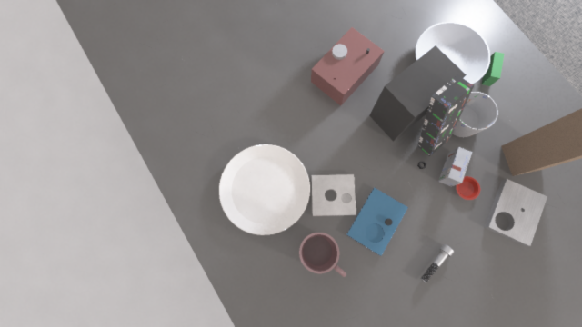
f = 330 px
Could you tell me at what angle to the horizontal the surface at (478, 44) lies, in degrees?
57 deg

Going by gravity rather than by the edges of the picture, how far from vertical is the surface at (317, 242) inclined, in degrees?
90 deg

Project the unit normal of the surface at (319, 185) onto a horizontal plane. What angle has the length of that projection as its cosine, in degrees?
90 deg

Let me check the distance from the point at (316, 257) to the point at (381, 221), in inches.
6 in

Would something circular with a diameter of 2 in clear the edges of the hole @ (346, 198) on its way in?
No

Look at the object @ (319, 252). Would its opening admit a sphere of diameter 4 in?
No

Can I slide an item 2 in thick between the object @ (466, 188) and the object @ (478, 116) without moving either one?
Yes

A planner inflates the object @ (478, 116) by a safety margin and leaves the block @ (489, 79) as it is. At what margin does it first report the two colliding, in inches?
3 in

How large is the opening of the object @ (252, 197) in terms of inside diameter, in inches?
8 in

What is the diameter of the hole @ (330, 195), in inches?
1 in

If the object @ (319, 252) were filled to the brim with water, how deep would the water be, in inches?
4 in

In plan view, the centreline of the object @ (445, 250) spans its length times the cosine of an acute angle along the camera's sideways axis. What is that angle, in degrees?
49 deg

